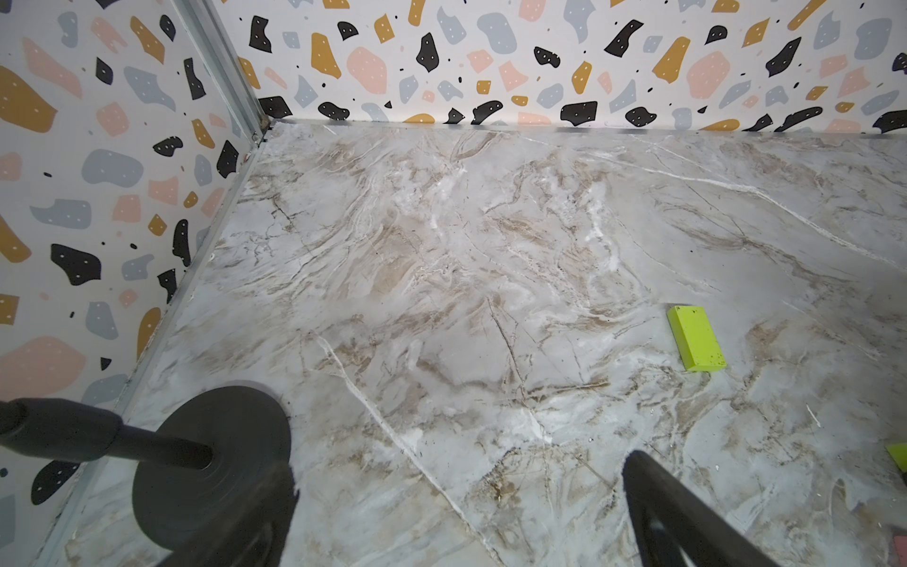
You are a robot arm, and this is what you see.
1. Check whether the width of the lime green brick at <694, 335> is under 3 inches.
yep
